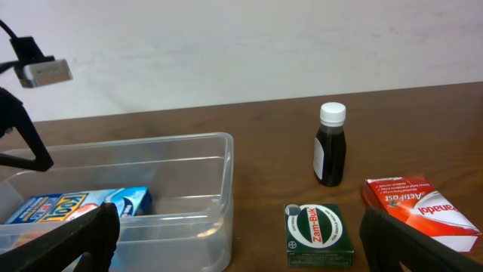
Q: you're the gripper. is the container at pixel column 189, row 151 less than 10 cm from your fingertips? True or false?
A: false
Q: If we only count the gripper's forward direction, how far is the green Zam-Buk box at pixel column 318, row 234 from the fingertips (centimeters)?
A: 11.3 cm
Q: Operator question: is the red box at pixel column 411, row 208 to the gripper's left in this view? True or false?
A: false
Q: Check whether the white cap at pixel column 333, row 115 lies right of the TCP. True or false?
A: true
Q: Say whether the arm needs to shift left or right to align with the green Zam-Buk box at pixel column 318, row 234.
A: right
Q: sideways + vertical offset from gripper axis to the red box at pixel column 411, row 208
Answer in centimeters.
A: 17.9 cm right; 10.3 cm down
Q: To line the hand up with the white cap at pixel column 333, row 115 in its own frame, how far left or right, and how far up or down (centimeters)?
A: 10.9 cm right; 2.7 cm down
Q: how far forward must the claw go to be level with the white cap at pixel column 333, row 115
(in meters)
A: 0.199 m
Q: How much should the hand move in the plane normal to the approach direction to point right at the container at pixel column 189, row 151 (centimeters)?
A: 6.4 cm left; 7.6 cm down
